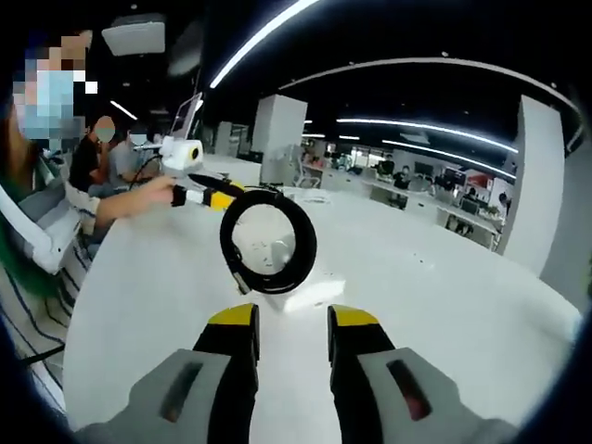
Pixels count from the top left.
- nearest to cam (the point at (405,260)|the point at (438,300)): the point at (438,300)
- the point at (406,338) distance from lens: 6.7 inches
- the point at (403,244) range from camera: 18.2 inches
- dist the point at (403,244) to the point at (443,256): 5.0 inches
- nearer item, the point at (163,183) vs the point at (443,256): the point at (163,183)
- depth to the point at (186,239): 12.4 inches
